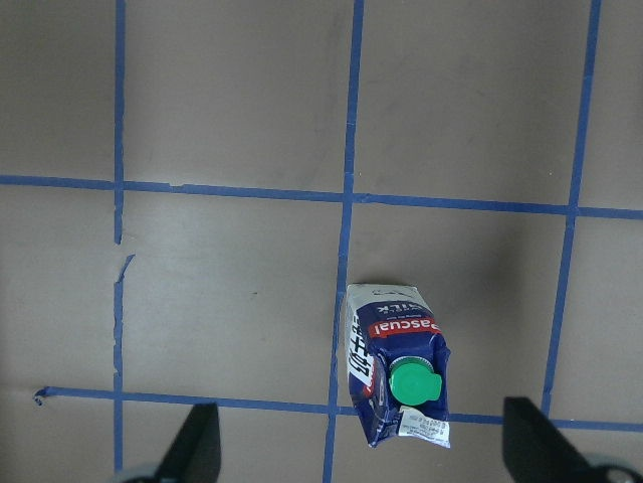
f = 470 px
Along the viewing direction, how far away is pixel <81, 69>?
0.482 m.
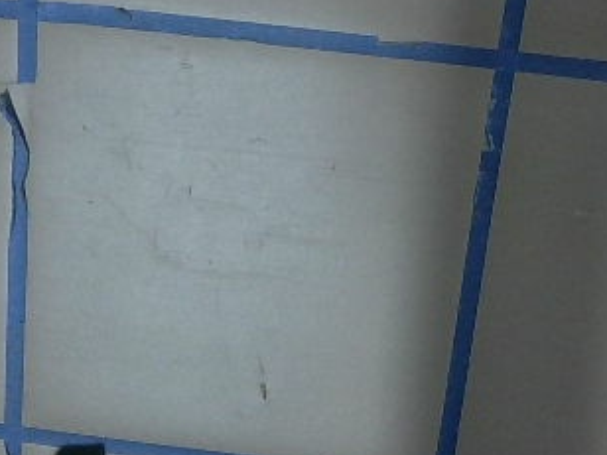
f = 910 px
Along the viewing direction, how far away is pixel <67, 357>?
0.512 m.
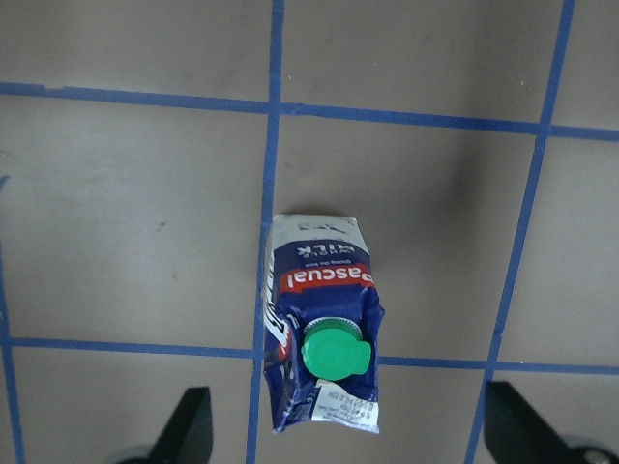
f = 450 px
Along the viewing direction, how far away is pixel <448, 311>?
0.441 m.
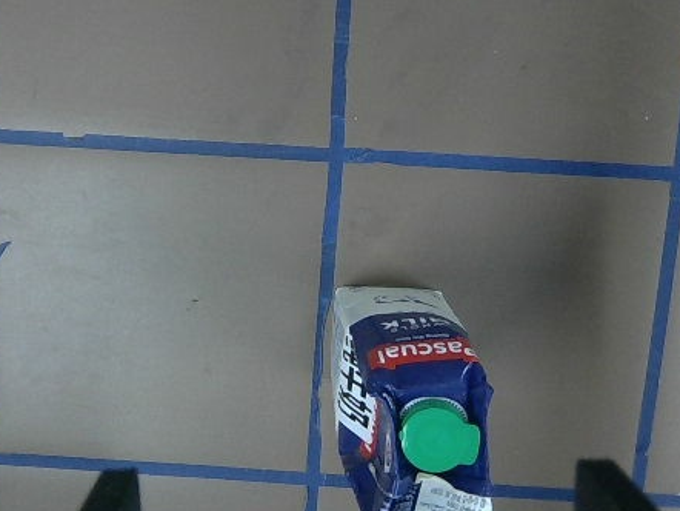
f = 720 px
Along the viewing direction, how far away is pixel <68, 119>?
0.481 m.
